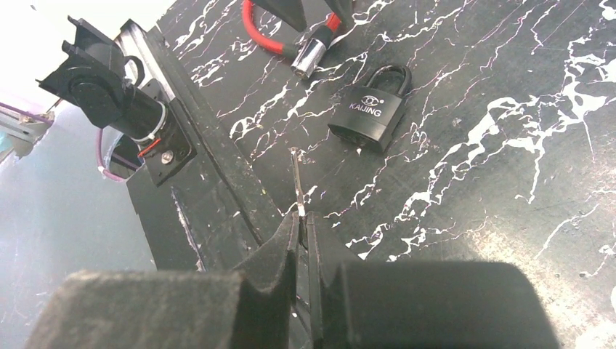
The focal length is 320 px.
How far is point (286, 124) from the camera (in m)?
0.35
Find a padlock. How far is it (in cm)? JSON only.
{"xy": [366, 119], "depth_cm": 27.4}
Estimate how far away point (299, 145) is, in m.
0.33
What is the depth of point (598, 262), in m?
0.20
